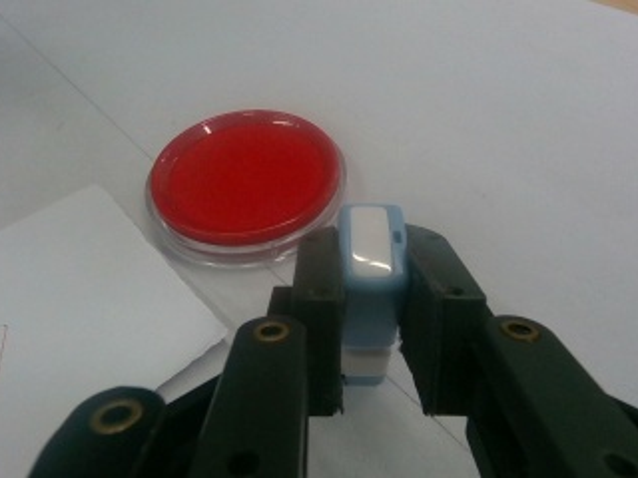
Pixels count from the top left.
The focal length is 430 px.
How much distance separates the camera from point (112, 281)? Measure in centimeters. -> 16.1 centimeters
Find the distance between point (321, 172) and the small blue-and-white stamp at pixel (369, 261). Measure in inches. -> 3.6 inches
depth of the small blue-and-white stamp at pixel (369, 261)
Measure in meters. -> 0.089 meters
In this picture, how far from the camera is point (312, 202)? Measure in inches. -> 6.4 inches
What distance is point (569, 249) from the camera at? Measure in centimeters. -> 16.1 centimeters
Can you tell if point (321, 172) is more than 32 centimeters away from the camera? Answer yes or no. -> No
